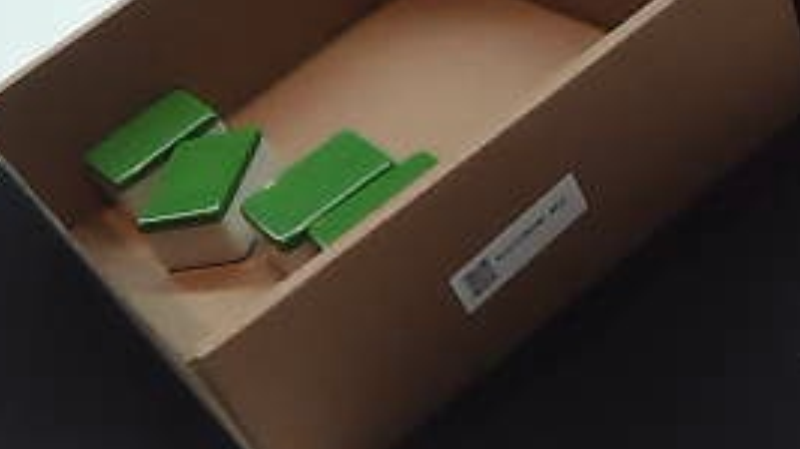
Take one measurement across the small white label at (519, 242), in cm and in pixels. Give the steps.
Physical size ~ 4.3 cm
Opposite edges: (455, 301), (580, 189)
Size in the image = sqrt((580 - 455)**2 + (301 - 189)**2) = 168 px
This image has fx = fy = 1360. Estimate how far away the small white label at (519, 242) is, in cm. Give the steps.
Depth = focal length * physical size / size in the image = 1360 * 4.3 / 168 = 34.8 cm
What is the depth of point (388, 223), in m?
0.32
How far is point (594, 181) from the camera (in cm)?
34.7
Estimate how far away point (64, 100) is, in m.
0.47
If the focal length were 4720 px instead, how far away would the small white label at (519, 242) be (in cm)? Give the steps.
Depth = focal length * physical size / size in the image = 4720 * 4.3 / 168 = 120.8 cm
